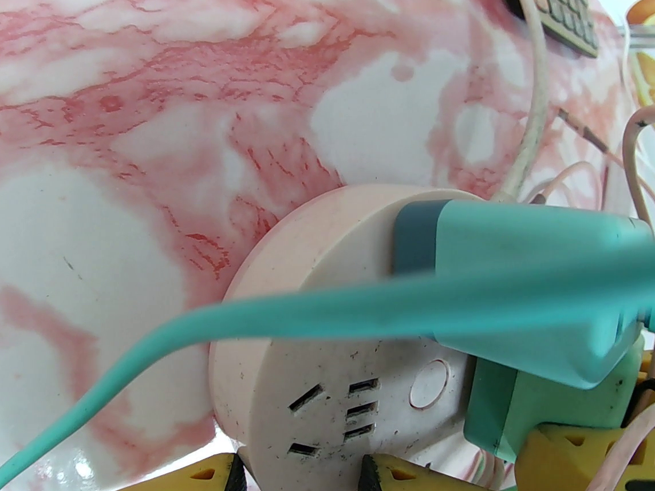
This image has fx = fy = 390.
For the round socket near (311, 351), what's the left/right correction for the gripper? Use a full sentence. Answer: The arm's lateral step to align the jaws with the round socket near (311, 351) is 8 mm right.
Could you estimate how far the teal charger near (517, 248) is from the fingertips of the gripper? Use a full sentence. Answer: The gap from the gripper tips to the teal charger near (517, 248) is around 75 mm.
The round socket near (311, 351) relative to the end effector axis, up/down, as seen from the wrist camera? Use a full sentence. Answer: The TCP, moving up or down in the tool frame to center on the round socket near (311, 351), needs to go 35 mm up.
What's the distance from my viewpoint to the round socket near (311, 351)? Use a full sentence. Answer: The round socket near (311, 351) lies at roughly 76 mm from the camera.
